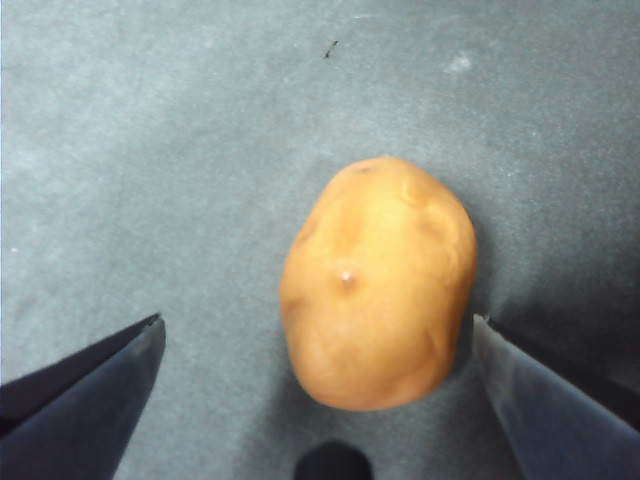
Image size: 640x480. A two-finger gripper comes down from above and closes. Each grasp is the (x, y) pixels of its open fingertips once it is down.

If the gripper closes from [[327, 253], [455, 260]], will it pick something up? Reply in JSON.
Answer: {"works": false, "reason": "too_narrow"}

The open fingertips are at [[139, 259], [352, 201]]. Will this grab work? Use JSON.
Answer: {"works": false, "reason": "finger_hits_object"}

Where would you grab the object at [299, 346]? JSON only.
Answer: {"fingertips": [[277, 265], [501, 329]]}

